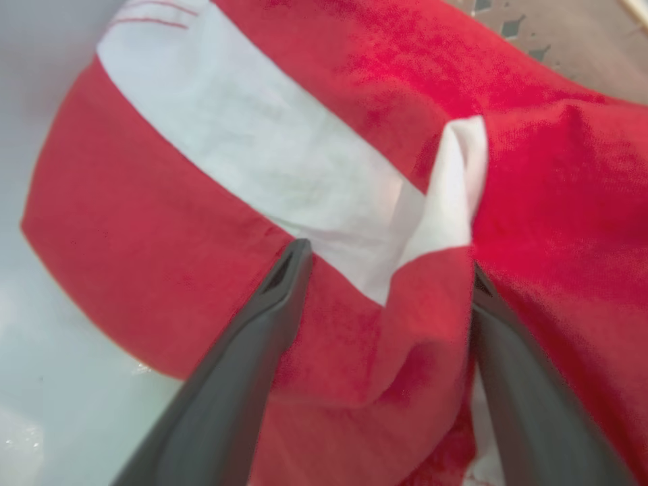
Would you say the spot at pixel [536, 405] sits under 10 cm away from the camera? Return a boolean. True
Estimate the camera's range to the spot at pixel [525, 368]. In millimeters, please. 62 mm.
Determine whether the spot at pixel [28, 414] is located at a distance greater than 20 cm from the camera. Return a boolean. False
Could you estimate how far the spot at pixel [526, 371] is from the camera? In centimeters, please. 6.1 cm.
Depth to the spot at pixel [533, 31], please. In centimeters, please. 8.9 cm.
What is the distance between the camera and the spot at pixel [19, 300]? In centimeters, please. 12.5 cm.
